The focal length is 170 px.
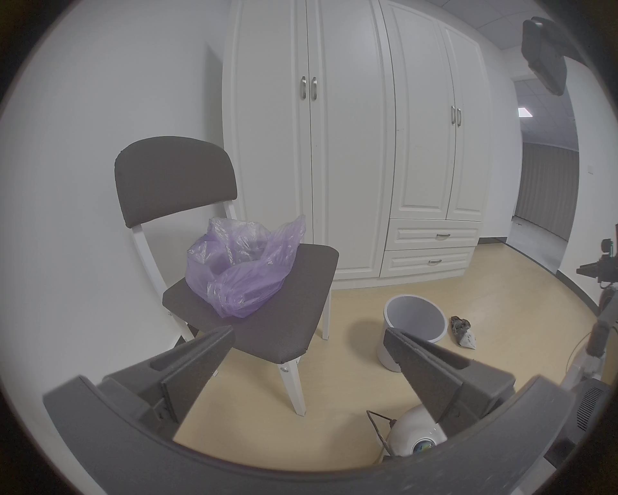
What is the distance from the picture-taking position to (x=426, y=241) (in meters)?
0.87

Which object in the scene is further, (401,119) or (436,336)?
(401,119)

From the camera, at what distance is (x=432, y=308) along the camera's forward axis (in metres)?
0.51

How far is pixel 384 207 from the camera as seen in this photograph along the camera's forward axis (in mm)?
784

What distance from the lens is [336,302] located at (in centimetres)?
90.9

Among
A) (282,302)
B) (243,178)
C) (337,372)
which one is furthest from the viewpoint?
(243,178)

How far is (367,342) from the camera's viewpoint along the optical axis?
657mm

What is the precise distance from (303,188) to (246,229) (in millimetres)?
393

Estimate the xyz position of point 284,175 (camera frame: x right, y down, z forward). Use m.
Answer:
(-0.112, -0.329, 0.709)

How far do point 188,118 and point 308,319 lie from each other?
103.5 cm

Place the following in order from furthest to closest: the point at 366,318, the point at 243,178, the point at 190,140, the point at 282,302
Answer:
the point at 366,318
the point at 243,178
the point at 190,140
the point at 282,302

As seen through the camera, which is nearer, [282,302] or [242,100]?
[282,302]

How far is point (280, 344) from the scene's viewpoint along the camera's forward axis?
208 millimetres

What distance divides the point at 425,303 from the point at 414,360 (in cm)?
64.1

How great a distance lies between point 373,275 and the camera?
0.96 m

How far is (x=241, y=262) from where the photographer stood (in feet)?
1.27

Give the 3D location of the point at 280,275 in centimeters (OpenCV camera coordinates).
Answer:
(-5.6, 5.2, 32.1)

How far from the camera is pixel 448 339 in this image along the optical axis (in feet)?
1.92

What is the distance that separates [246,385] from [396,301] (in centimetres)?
64.6

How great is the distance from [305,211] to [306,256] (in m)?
0.38

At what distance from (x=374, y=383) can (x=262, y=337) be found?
0.55m

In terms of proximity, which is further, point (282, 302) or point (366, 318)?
point (366, 318)

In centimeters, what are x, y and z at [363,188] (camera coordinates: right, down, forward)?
(26.0, -28.5, 74.3)
